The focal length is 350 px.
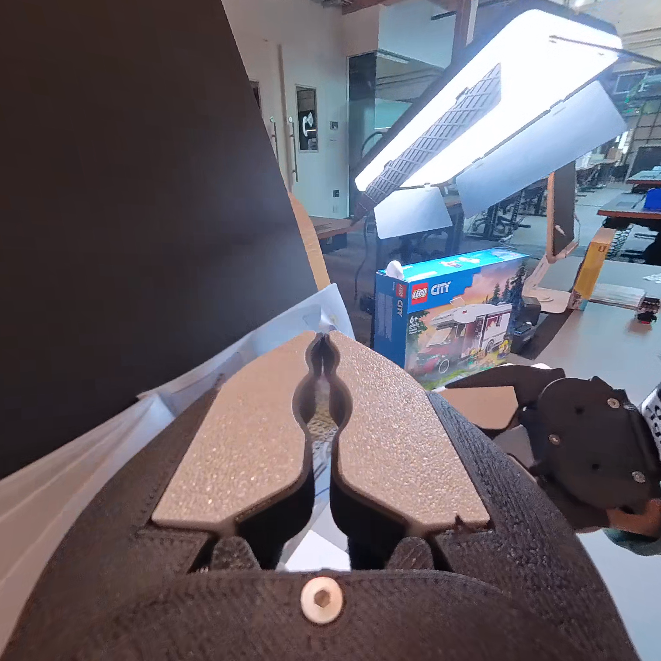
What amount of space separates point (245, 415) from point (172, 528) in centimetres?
3.0

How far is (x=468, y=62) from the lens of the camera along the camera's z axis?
0.37m

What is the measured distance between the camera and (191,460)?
0.07m

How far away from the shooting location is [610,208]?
2.48 metres

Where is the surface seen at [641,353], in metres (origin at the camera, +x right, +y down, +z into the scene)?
(0.709, 0.060, 0.819)

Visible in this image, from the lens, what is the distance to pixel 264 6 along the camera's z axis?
14.829 ft

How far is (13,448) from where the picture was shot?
126 mm

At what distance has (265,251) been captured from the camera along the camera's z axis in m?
0.25

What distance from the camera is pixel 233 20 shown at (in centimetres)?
428.4

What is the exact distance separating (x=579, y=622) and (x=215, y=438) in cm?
7.2

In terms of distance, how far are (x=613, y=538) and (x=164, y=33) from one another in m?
0.44

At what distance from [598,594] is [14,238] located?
202 millimetres

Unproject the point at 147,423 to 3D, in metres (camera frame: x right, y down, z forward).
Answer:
(-0.087, 0.045, 0.161)

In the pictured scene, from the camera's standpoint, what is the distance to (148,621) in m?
0.04

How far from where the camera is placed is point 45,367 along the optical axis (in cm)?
13.9

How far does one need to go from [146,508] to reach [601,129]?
0.61 m

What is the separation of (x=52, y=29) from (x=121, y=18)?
4.1cm

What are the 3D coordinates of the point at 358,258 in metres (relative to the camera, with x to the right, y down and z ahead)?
(0.270, -0.693, 3.639)
